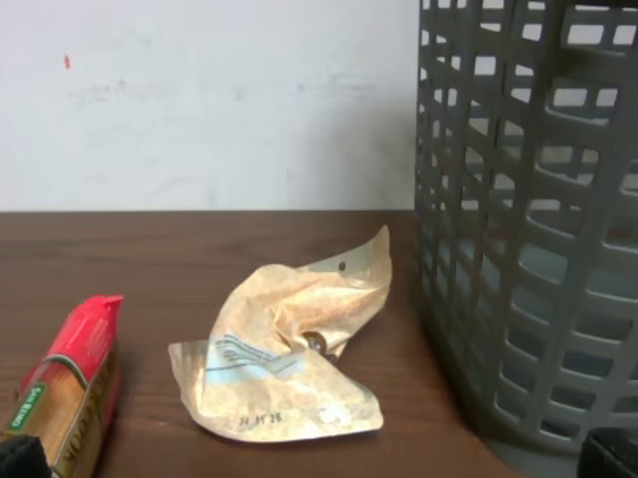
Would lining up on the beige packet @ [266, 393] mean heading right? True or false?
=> false
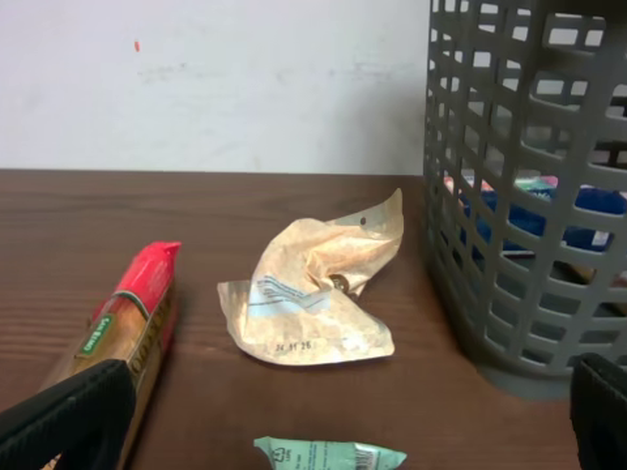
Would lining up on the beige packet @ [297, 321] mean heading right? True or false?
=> false
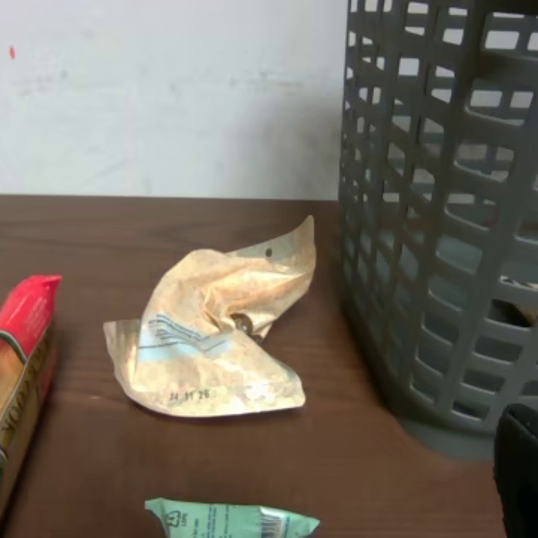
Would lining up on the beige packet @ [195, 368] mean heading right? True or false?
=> false
